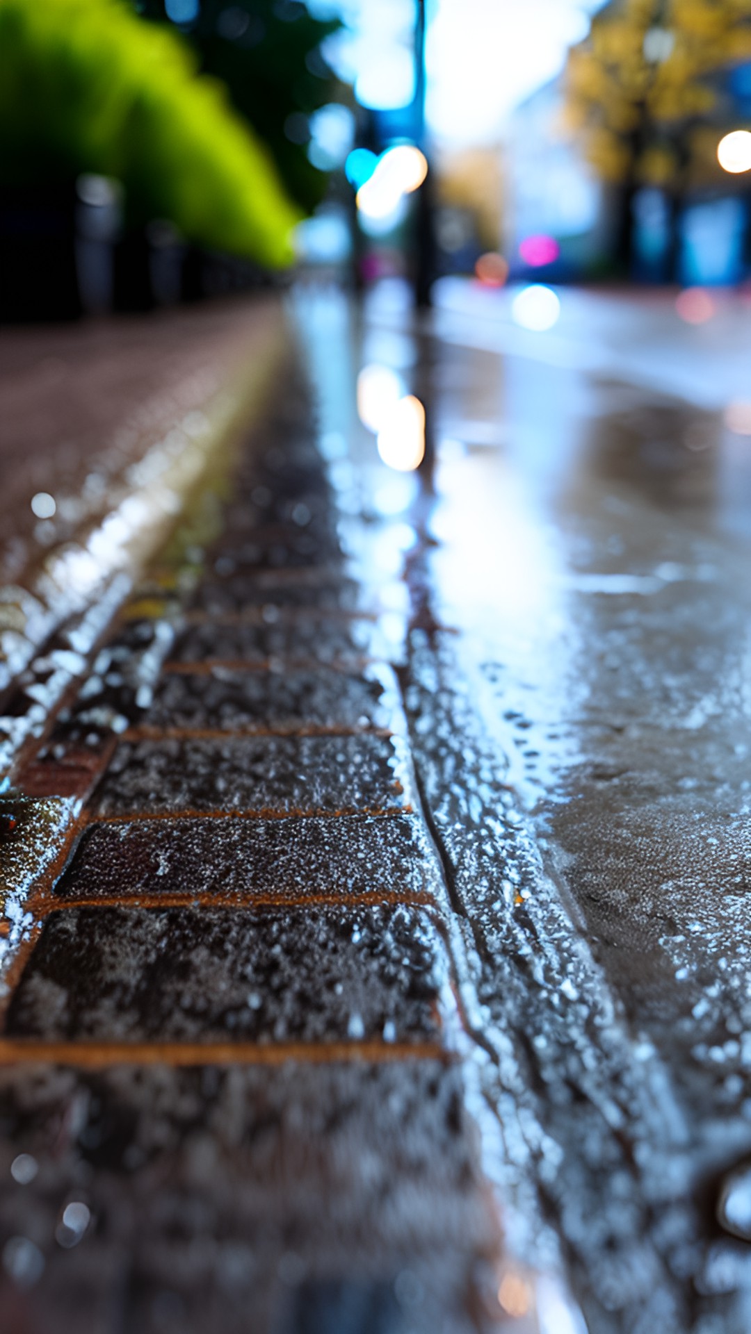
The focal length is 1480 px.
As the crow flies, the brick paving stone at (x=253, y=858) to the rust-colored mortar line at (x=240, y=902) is 3 cm.
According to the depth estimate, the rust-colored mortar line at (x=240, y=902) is 80 cm from the camera.
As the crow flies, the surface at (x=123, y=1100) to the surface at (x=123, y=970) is 7 cm.
